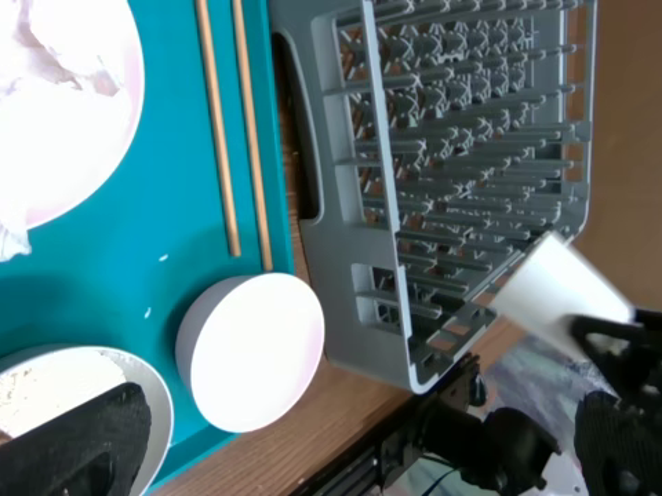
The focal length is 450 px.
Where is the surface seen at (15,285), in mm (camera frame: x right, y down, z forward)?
(-176, 21, 263)

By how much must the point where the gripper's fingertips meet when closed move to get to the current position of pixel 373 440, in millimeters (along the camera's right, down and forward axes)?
(42, 185, 409)

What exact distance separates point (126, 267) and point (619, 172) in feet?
2.803

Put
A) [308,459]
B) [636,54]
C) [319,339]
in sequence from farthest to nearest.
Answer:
[636,54], [308,459], [319,339]

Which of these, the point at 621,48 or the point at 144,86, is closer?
the point at 144,86

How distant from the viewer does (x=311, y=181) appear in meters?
0.384

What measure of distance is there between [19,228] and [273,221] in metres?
0.175

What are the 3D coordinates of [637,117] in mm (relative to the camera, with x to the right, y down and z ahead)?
(551, -234, 759)

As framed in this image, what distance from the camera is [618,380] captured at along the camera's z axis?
292mm

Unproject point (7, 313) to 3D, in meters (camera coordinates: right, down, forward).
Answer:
(-0.180, 0.037, 0.262)

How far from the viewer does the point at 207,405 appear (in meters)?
0.317

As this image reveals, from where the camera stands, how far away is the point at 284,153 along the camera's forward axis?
38.1 cm

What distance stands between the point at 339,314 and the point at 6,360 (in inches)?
9.69

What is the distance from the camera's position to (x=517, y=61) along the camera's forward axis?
606 mm

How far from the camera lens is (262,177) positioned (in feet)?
1.198

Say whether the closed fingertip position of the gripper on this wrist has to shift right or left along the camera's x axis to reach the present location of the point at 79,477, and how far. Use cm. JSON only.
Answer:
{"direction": "left", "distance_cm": 4.8}

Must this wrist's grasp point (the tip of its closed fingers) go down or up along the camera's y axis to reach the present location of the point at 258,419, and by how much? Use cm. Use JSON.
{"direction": "down", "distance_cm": 9.9}

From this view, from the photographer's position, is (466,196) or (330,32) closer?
(330,32)

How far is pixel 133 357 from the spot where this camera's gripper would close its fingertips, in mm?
226

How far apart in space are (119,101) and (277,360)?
0.737ft

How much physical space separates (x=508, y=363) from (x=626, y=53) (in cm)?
69.7

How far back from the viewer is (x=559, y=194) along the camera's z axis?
69.5cm

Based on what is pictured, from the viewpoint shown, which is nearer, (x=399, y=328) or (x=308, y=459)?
(x=399, y=328)

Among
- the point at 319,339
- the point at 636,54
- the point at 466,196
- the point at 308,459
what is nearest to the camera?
the point at 319,339

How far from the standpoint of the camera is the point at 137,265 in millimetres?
308

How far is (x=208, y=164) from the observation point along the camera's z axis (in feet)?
1.092

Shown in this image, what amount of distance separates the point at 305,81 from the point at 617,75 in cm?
71.1
